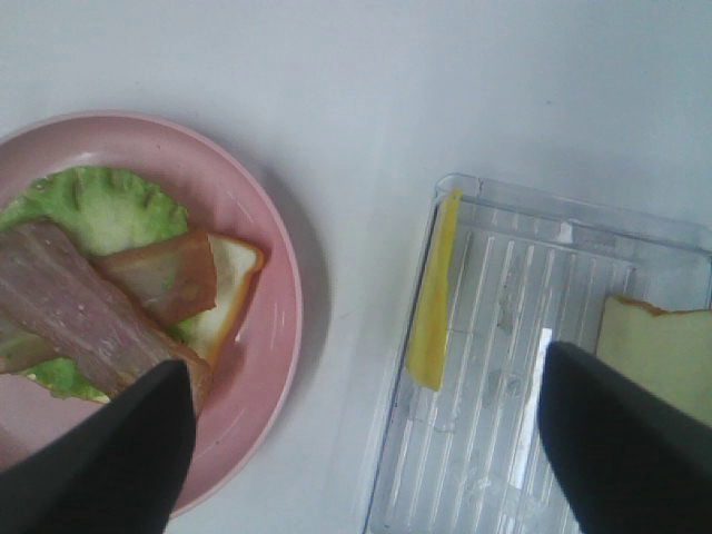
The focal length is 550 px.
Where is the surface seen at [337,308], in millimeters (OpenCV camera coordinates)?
(-10, 34, 300)

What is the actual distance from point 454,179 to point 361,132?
0.066 m

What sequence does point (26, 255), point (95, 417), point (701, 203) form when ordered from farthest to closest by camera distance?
1. point (701, 203)
2. point (26, 255)
3. point (95, 417)

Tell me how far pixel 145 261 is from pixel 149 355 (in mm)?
45

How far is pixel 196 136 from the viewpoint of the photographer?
0.276 metres

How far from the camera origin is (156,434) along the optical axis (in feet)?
0.325

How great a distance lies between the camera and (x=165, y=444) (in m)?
0.103

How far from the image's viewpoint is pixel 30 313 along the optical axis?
0.272 metres

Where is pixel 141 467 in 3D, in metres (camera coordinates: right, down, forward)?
(-0.036, 0.037, 0.094)

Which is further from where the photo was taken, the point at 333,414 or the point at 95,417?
the point at 333,414

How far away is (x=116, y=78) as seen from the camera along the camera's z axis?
31.2 centimetres

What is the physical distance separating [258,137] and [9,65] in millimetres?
147

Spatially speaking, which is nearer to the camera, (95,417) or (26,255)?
(95,417)

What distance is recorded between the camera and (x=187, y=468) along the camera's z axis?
116mm

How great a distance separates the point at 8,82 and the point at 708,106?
1.272ft

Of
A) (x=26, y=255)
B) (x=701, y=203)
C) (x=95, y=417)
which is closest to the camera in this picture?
(x=95, y=417)

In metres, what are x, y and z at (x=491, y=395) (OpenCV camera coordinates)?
(0.072, 0.079, 0.296)

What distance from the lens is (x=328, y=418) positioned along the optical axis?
0.297 m

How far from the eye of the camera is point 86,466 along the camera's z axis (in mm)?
77

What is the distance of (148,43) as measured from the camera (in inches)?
12.26

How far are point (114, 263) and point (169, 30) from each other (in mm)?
134

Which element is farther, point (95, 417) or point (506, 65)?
point (506, 65)
